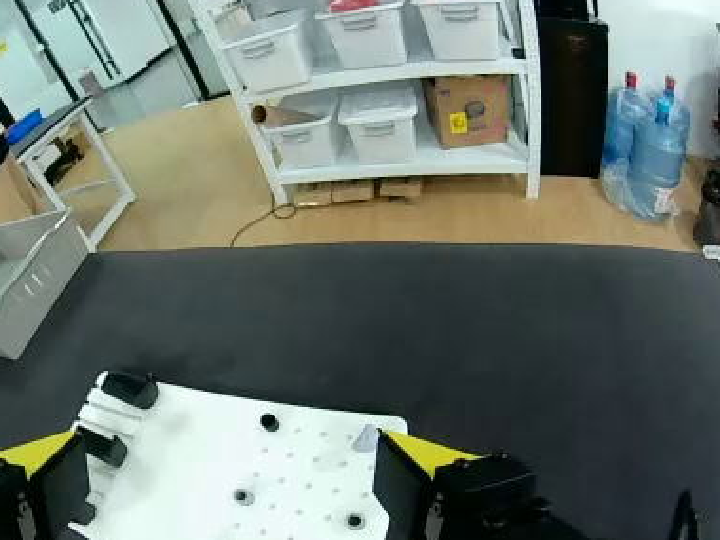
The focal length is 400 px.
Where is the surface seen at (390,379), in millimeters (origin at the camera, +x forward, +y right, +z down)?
(301, 26, 82)

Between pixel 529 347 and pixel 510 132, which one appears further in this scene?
pixel 510 132

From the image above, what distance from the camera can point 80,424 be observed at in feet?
0.941

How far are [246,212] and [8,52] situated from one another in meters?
3.619

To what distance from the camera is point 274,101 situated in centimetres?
153.7

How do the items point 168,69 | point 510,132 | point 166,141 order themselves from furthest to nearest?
point 168,69 > point 166,141 > point 510,132

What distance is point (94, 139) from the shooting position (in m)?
1.786

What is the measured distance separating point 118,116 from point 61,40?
1074 millimetres

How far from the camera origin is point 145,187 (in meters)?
2.315

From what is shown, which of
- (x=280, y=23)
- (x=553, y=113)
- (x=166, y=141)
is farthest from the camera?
(x=166, y=141)

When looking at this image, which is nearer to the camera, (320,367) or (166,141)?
(320,367)

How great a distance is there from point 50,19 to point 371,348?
4300 millimetres

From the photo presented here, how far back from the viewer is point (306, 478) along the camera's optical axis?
0.246 metres

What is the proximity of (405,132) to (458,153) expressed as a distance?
0.846 ft

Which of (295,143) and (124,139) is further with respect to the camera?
(124,139)

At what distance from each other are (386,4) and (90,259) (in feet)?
3.749

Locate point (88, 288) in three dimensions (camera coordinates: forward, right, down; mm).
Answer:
(449, -359, 21)

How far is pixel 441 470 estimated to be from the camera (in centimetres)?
8.0

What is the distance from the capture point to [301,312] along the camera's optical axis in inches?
14.24

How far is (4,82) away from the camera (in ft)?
8.962

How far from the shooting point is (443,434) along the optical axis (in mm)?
263

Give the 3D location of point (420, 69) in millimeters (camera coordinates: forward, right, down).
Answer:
(1282, 252, -691)

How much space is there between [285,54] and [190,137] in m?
1.800
